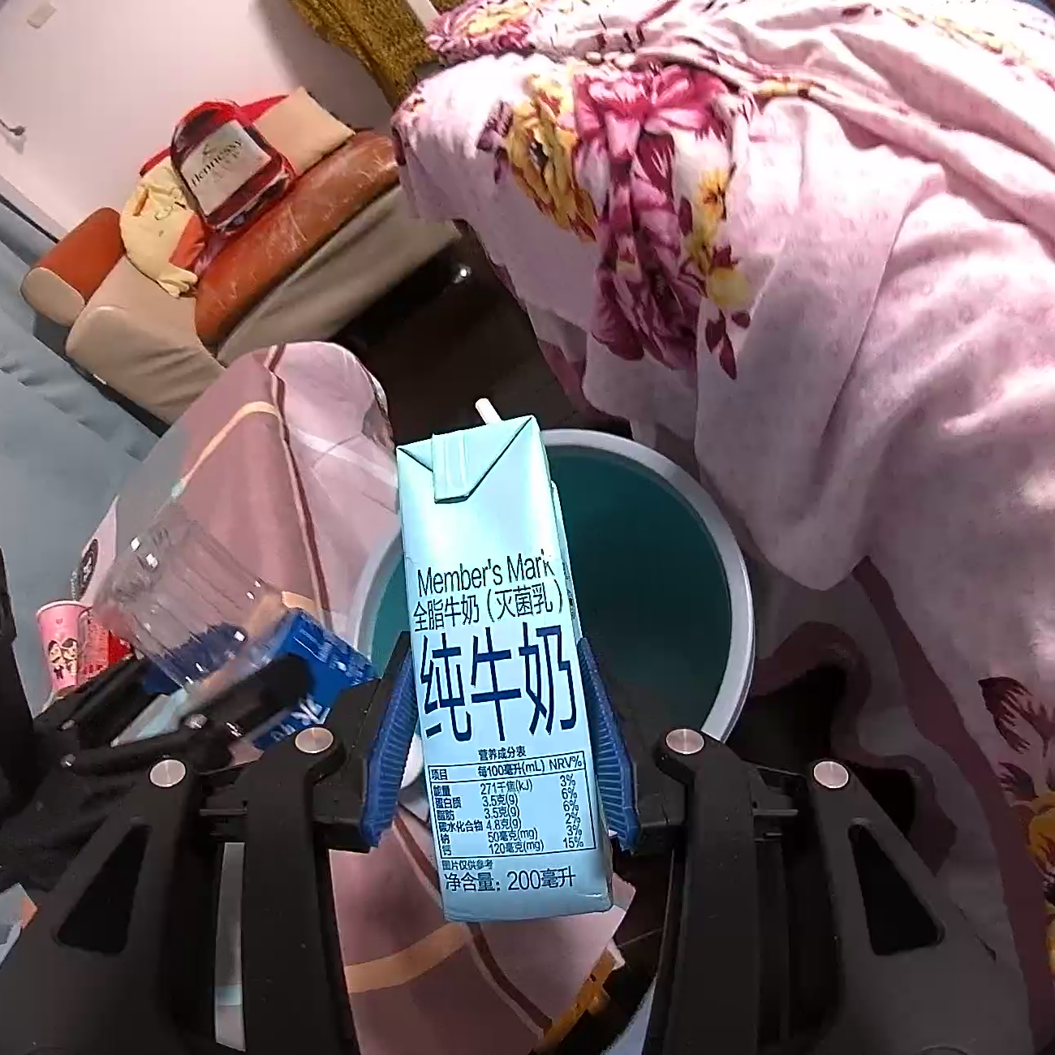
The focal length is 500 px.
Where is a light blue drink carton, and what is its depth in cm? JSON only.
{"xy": [518, 833], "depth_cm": 9.1}
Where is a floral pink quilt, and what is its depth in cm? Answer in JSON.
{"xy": [853, 251], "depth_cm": 11.5}
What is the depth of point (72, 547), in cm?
68.0
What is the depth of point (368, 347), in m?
1.26
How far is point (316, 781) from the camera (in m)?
0.07
